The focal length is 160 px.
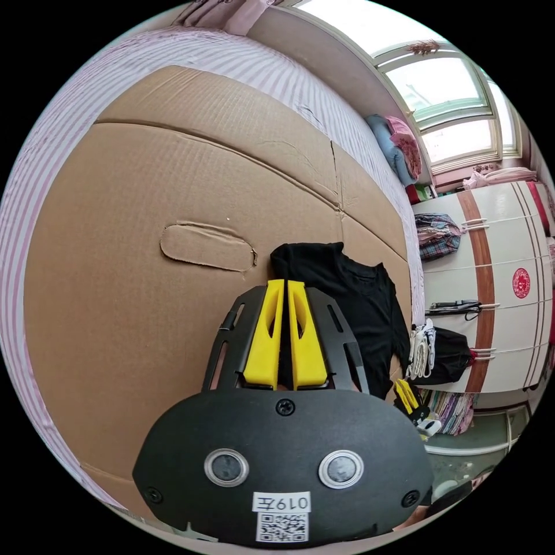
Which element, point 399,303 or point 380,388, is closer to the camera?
point 380,388

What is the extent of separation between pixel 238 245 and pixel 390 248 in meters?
0.71

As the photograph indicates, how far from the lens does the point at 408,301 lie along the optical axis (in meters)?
0.76

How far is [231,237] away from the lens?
21.8 centimetres

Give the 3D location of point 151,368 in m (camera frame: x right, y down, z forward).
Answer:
(-0.149, 0.102, 0.138)

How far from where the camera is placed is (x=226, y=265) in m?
0.21

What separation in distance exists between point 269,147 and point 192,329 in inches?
14.08

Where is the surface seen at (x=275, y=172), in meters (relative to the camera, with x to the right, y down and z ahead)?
(-0.007, -0.210, 0.274)

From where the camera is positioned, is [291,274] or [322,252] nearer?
[291,274]

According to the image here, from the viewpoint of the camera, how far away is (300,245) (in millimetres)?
275

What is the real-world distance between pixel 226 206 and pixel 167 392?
26.4cm

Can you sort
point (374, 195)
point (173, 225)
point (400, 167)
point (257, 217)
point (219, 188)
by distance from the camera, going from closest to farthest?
point (173, 225) → point (219, 188) → point (257, 217) → point (374, 195) → point (400, 167)

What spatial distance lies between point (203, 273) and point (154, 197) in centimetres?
12.2

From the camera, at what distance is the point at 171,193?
0.17 m

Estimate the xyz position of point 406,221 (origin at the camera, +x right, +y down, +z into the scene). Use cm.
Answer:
(111.2, -52.4, 111.0)

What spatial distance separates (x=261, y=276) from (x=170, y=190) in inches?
7.02

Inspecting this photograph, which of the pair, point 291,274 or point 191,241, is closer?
point 191,241

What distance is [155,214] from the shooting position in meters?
0.16

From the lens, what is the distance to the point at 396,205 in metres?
0.96

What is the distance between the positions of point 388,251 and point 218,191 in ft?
2.27

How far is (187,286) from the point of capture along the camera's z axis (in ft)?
0.58

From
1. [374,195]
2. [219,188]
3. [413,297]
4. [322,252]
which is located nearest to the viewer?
[219,188]

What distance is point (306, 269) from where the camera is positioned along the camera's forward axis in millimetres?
286
